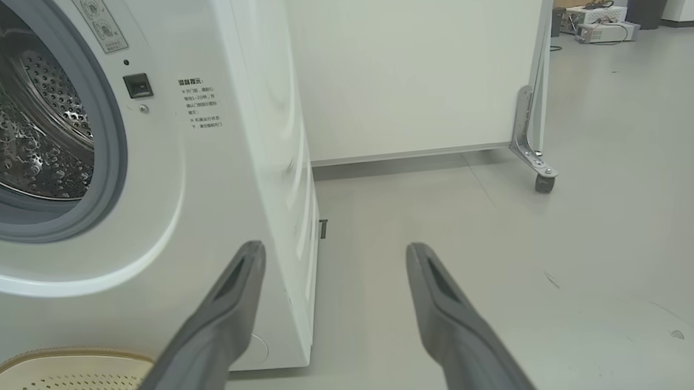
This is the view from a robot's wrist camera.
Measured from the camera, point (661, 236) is 815 millimetres away.
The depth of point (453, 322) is 79 millimetres.
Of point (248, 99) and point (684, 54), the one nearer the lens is point (248, 99).
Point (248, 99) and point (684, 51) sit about 2700 millimetres from each other.
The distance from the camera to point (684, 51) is 2088 millimetres.
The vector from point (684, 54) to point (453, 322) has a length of 2733 millimetres.
